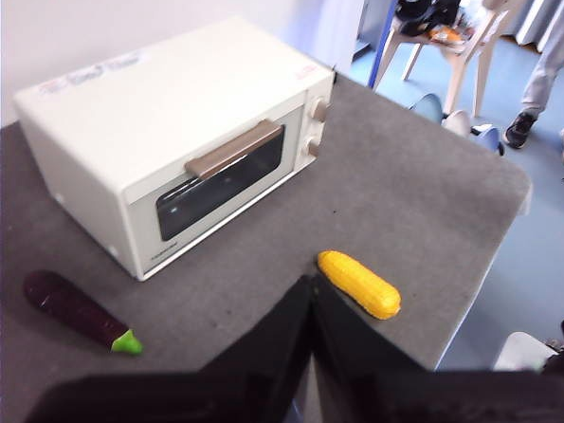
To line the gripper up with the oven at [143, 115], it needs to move 7.6 inches to the left.
